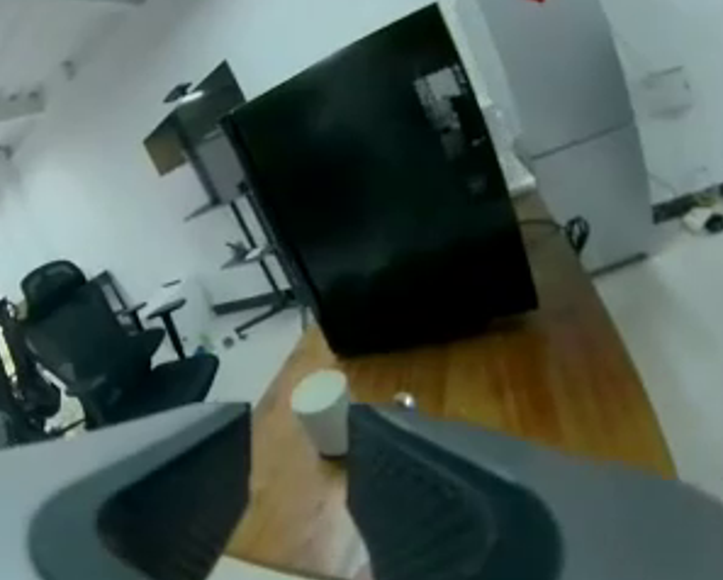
Of the cup located at (324, 398) and the spot at pixel (242, 264), the camera is closer to the cup located at (324, 398).
In this image, the depth of the spot at pixel (49, 247) is roughly 3.6 m.
The spot at pixel (74, 296) lies at roughly 1.4 m from the camera.
